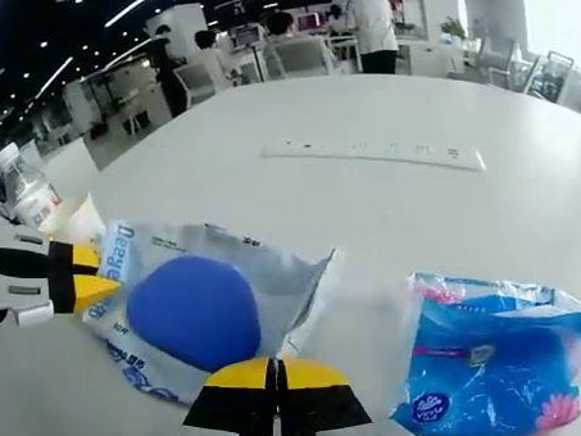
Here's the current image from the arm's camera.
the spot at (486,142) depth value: 30.9cm
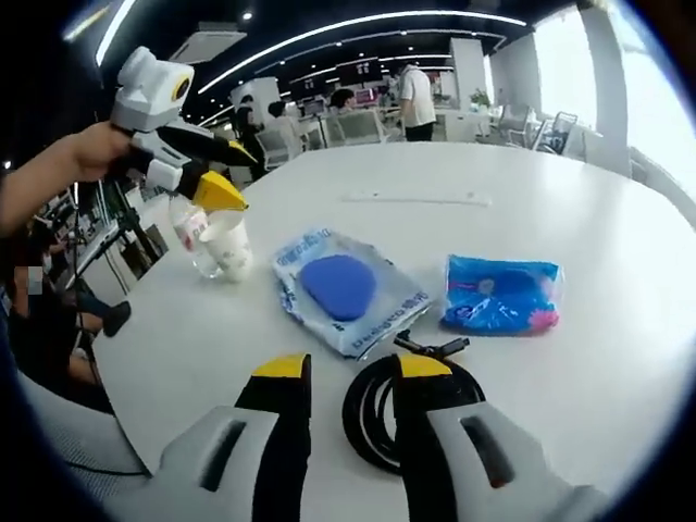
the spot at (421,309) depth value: 20.5cm
